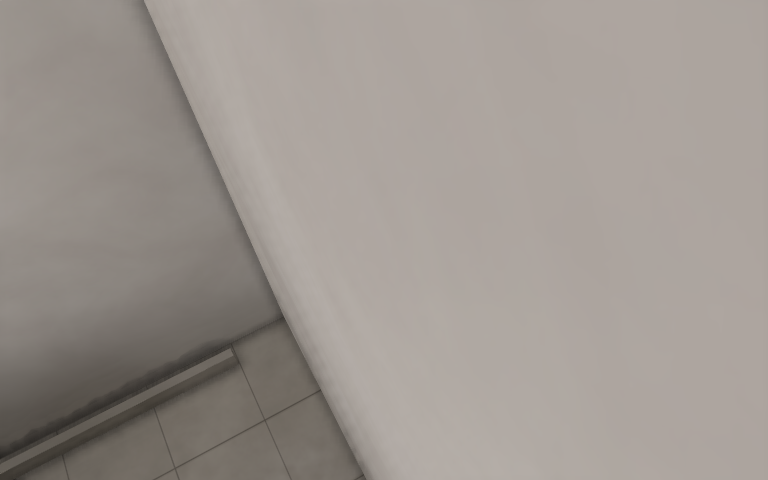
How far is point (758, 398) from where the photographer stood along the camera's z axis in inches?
2.73

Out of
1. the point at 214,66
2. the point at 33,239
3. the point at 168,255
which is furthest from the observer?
the point at 168,255

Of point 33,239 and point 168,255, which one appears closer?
point 33,239

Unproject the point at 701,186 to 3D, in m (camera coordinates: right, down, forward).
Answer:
(0.032, -0.005, 0.063)

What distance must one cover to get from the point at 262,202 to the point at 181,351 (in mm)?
1505

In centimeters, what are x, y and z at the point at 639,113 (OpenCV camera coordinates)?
(2.7, -1.4, 6.6)

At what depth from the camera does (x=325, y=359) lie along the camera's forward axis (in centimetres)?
89.2

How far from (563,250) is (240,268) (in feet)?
5.77

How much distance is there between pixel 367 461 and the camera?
116.3 cm

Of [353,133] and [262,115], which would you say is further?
[262,115]

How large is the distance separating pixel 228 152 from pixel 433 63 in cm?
71.2

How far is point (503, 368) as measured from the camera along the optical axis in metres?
0.15

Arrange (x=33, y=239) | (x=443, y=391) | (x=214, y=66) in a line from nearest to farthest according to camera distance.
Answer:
1. (x=443, y=391)
2. (x=214, y=66)
3. (x=33, y=239)

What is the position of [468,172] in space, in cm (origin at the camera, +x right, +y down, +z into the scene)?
(1.6, -1.3, 11.5)

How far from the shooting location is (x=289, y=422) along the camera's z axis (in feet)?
6.42

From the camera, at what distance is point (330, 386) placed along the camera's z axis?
116.9 centimetres

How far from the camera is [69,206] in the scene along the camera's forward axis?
1.30 m

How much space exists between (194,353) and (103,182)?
889mm

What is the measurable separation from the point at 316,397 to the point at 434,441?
1.76 meters

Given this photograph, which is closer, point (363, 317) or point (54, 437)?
point (363, 317)

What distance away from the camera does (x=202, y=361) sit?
2076mm

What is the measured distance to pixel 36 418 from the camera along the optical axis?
1.86 metres

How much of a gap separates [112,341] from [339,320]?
4.961 feet
